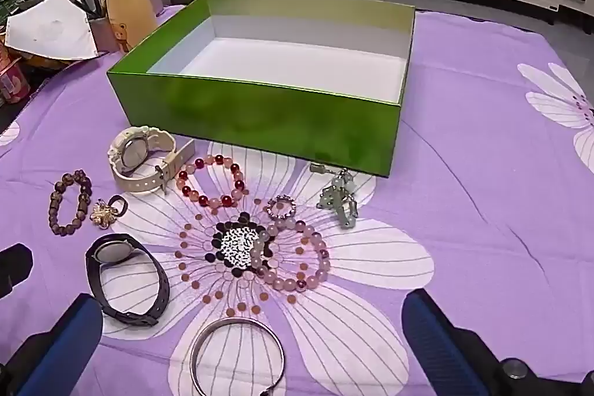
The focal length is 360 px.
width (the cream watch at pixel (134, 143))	2.9 inches
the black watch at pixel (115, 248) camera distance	9.9 inches
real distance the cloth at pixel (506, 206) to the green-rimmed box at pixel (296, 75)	10.3 inches
